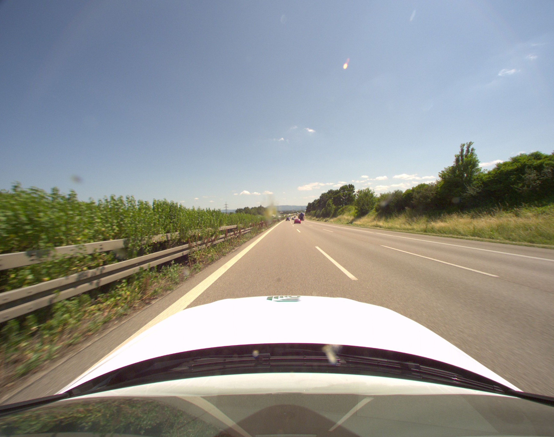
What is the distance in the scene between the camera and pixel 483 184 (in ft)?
67.5

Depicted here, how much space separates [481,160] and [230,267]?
94.8 ft

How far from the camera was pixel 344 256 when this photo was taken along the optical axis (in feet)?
26.6

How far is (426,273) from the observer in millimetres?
5657

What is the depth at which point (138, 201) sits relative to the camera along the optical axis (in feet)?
15.9

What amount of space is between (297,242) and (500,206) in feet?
62.9

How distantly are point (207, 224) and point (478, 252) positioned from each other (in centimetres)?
1132

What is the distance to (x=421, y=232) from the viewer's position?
21.9m

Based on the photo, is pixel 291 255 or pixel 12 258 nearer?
pixel 12 258

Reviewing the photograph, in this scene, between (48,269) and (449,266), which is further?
(449,266)

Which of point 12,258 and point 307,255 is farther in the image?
point 307,255

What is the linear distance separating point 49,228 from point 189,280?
282cm

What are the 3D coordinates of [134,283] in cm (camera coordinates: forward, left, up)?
(461, 325, -144)

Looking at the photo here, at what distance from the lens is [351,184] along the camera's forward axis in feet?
256

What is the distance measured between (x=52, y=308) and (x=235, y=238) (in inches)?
323

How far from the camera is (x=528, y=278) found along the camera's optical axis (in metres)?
5.04

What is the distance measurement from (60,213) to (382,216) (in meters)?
41.0

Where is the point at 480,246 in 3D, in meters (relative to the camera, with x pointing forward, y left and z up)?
(10.82, -10.43, -1.48)

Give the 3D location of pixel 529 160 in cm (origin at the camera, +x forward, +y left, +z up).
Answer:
(1696, -2035, 459)

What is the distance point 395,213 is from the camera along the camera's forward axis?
33.7 m

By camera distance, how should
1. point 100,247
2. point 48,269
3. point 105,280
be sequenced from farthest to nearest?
point 105,280, point 100,247, point 48,269

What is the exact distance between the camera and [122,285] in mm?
3938

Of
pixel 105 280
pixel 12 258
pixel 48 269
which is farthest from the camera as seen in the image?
pixel 105 280
